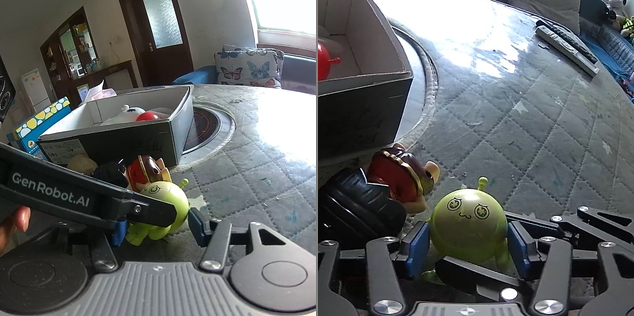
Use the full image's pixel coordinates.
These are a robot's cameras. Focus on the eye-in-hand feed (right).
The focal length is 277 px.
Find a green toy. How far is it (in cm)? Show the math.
Pixel: (466, 227)
Endpoints: (438, 251), (506, 218)
Apparent size = sqrt((506 - 438)**2 + (251 - 218)**2) = 76 px
Physical size ~ 4.2 cm
Distance = focal length * physical size / apparent size = 277 * 4.2 / 76 = 15.3 cm
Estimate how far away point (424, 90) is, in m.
0.282
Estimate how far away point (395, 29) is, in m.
0.335
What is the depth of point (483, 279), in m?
0.127
